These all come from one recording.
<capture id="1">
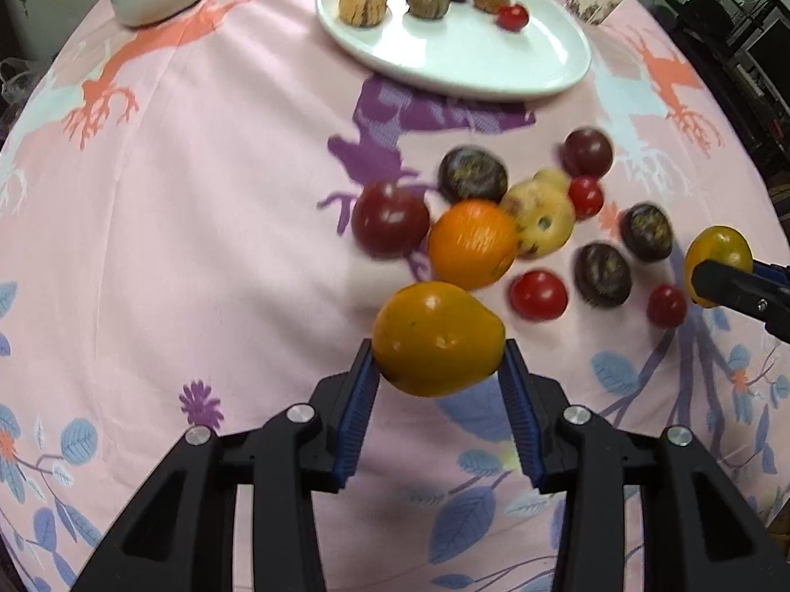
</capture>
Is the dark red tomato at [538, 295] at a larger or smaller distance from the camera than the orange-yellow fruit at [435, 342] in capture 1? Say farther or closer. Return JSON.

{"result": "farther"}

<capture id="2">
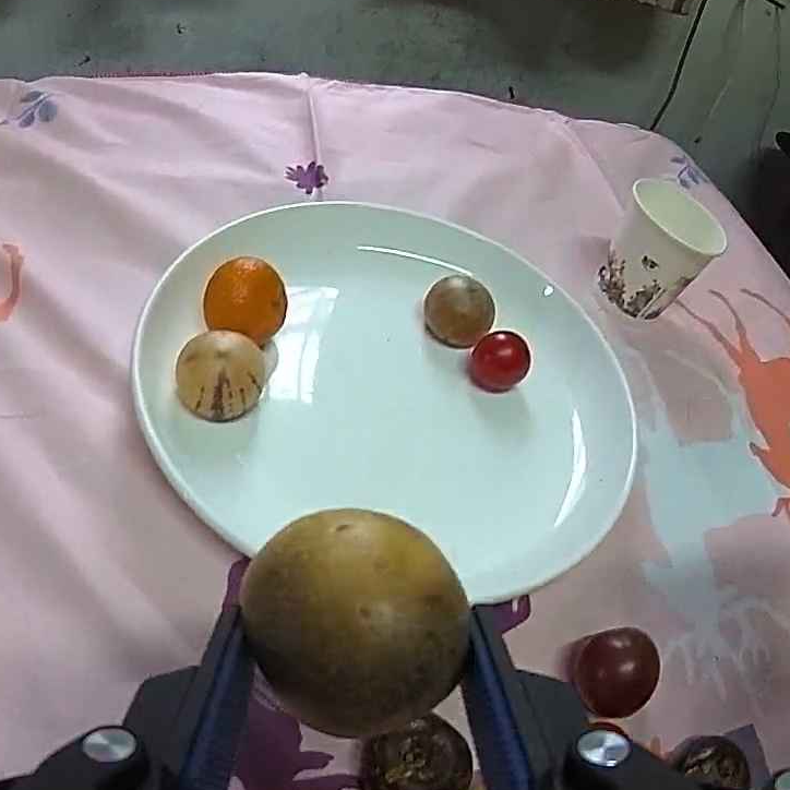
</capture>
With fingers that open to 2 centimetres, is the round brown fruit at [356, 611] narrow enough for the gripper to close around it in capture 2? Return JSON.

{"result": false}

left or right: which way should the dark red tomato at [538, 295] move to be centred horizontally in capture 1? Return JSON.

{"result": "left"}

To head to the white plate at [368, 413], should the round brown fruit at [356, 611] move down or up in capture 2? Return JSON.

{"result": "up"}

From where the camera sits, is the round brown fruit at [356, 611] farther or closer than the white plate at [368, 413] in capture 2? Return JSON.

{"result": "closer"}

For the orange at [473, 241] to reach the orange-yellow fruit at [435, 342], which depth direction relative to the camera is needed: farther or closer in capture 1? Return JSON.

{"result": "closer"}

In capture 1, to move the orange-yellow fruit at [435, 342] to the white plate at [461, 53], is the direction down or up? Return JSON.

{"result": "up"}

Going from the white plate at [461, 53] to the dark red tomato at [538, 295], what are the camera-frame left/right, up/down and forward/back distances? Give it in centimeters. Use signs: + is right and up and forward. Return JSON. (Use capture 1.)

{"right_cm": 3.4, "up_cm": -19.6, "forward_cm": -8.3}

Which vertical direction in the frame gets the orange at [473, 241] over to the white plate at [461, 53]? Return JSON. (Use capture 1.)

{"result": "up"}

